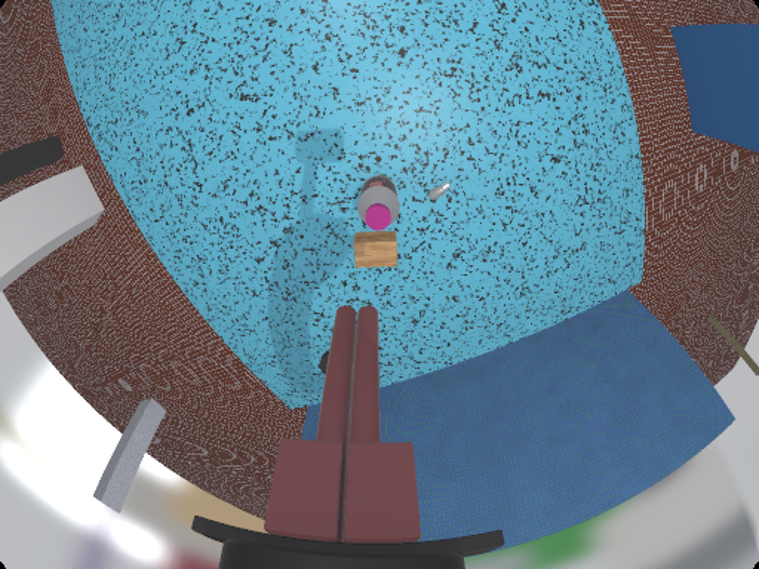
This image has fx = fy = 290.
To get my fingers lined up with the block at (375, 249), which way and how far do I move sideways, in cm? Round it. About 1 centimetre right.
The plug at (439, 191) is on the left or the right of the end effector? Should be right.
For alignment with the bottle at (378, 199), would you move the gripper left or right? Right, judging by the image.
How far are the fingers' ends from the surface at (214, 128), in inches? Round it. Something like 17 inches.
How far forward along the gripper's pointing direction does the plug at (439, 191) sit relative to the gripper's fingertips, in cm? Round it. 31 centimetres.
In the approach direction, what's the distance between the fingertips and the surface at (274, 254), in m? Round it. I'd say 0.33 metres.
